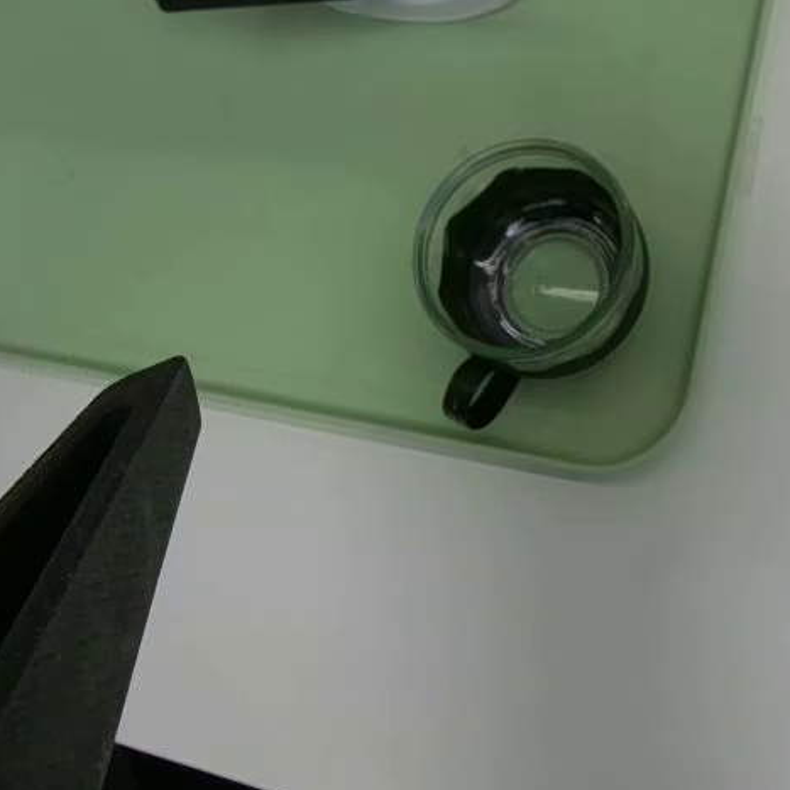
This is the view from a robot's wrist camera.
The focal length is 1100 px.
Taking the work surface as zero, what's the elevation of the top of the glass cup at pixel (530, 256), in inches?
approx. 2.0 in

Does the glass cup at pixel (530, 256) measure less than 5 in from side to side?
yes

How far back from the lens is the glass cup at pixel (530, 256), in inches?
approx. 16.3 in

